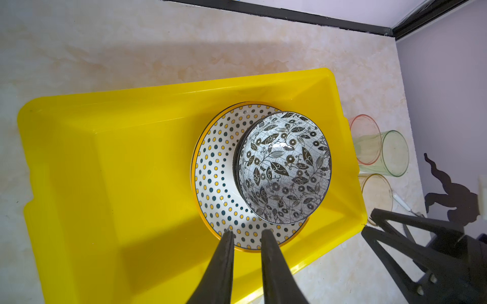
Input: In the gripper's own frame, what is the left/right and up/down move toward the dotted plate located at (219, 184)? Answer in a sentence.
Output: In the gripper's own frame, pointing the fingers straight at the dotted plate located at (219, 184) calls for a shift of 3.8 centimeters to the left and 7.5 centimeters down.
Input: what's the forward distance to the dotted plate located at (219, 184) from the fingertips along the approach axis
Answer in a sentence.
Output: The dotted plate located at (219, 184) is 14.2 centimeters ahead.
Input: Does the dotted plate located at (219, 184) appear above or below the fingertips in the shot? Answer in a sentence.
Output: In the shot, the dotted plate located at (219, 184) is above the fingertips.
